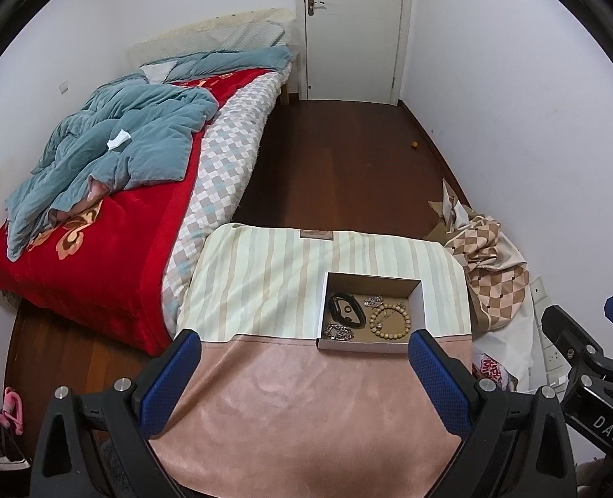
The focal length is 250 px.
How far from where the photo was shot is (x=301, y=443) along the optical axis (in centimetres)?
32.0

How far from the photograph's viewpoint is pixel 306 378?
38.8 centimetres

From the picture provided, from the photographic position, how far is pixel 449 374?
7.4 cm

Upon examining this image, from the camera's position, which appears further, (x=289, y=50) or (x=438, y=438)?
(x=289, y=50)

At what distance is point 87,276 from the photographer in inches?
17.32

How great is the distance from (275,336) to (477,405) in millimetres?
404

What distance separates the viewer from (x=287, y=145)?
1577 mm

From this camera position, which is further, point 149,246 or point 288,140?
point 288,140

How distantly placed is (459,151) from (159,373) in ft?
5.241

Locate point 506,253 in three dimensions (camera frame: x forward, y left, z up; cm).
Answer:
(72.9, -74.8, -0.9)

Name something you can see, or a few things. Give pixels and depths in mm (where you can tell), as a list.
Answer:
- silver chain bracelet (339, 333)
- black band (346, 309)
- wooden bead bracelet (389, 322)
- shallow white cardboard box (419, 307): 407 mm

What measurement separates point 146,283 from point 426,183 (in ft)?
4.859

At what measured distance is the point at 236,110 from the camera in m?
0.914

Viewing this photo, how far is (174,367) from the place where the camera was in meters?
0.081

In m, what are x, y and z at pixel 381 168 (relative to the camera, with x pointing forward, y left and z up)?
(1.433, -0.452, 0.490)

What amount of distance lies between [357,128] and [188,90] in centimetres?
129.5

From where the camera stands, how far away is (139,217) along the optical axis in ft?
1.744

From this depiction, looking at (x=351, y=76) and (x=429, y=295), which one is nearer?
(x=429, y=295)
